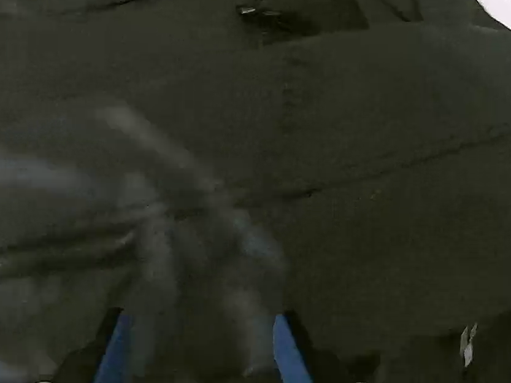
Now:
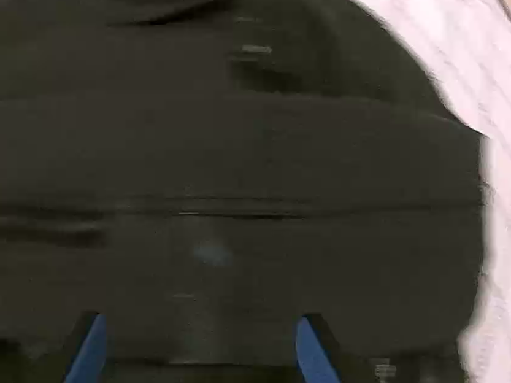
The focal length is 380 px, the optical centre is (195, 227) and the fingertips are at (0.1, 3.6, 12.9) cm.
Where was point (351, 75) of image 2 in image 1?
[374, 0]
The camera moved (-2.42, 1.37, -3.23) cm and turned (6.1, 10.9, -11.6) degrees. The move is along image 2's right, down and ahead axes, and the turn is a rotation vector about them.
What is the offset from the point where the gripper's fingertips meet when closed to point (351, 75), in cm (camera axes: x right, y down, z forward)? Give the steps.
Same point in image 1: (374, 0)
Lens distortion: too large to triangulate
Depth ≈ 22.6 cm
Right of the camera ≈ 10.5 cm
Down from the camera ≈ -10.2 cm
Offset = (right, down, depth) − fingertips = (10.5, -10.2, 22.6) − (0.1, 3.6, 12.9) = (10.4, -13.8, 9.7) cm
Between the fingers? no
